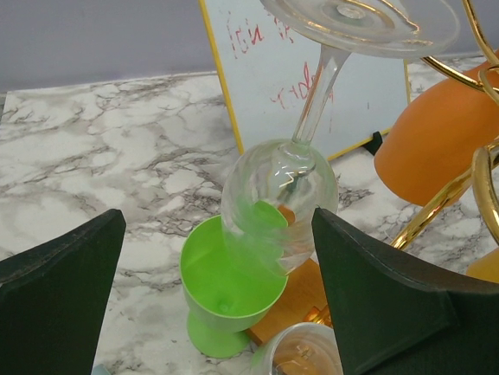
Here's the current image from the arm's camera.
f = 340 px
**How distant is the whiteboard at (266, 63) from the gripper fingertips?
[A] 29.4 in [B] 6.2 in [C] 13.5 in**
[C]

